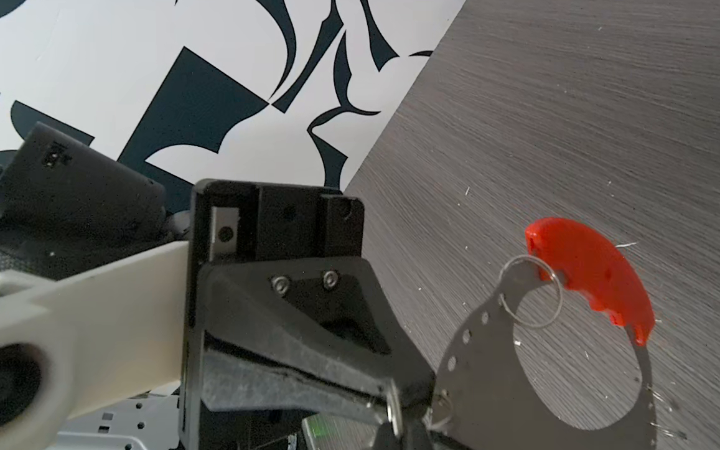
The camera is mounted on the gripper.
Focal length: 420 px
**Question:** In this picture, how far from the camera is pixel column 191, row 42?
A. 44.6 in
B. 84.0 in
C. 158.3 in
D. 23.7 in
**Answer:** D. 23.7 in

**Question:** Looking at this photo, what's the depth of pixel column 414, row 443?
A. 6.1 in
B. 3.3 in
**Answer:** B. 3.3 in

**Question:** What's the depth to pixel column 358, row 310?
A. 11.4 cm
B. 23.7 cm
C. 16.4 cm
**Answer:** C. 16.4 cm

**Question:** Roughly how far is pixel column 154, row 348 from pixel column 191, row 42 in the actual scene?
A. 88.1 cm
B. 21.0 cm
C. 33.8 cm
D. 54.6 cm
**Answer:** D. 54.6 cm

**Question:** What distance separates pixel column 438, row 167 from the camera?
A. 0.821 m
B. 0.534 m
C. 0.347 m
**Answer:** B. 0.534 m

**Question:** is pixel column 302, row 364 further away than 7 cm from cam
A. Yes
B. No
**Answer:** A. Yes

